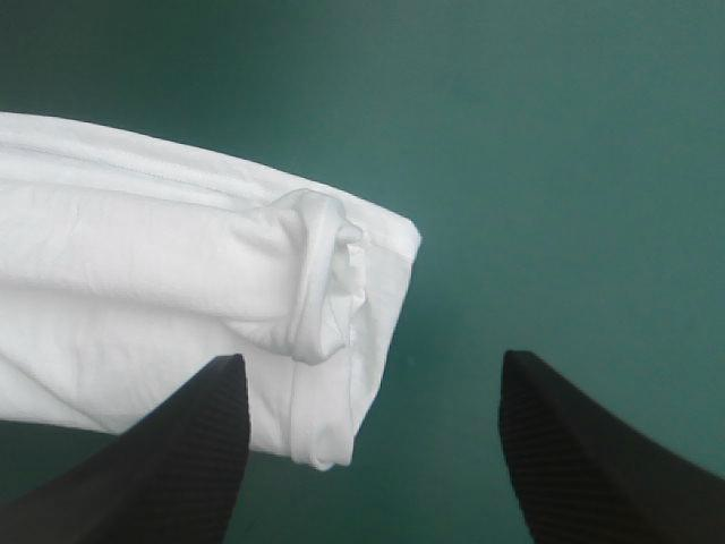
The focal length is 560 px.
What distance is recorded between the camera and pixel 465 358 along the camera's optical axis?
0.28 metres

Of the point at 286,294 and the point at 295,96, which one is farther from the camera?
the point at 295,96

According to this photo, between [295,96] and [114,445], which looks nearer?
[114,445]

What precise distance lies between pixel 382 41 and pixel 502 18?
0.06 metres

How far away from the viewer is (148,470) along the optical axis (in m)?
0.08

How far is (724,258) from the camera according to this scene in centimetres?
28.1

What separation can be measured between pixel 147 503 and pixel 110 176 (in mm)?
238

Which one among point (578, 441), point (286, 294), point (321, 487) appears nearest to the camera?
point (578, 441)

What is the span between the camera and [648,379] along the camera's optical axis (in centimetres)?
28.0

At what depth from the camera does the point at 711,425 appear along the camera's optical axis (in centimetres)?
27.8

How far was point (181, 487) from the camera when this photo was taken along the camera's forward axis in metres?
0.09

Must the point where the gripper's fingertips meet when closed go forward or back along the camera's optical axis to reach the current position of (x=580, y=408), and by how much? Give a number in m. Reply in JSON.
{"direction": "back", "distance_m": 0.030}

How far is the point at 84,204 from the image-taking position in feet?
0.80

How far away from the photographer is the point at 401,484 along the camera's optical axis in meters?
0.28

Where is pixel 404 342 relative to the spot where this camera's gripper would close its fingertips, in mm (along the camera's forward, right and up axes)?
(159, 21, -17)

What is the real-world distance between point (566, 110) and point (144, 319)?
0.23 metres

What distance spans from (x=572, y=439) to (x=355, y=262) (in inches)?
7.75

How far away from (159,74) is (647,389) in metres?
0.29

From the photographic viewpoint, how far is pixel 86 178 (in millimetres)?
276

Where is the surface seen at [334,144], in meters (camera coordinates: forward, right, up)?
(0.285, -0.014, 0.052)

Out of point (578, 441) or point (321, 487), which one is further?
point (321, 487)

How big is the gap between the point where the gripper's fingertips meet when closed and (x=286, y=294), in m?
0.10

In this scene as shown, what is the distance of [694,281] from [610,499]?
0.816 ft

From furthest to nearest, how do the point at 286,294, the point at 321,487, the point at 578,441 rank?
the point at 321,487
the point at 286,294
the point at 578,441

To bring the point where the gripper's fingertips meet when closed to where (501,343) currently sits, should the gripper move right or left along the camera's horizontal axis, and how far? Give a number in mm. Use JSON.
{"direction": "right", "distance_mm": 69}

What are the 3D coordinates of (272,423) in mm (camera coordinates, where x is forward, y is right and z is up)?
(245, -39, -77)

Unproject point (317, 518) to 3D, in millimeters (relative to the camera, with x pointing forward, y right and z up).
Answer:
(280, -22, -135)
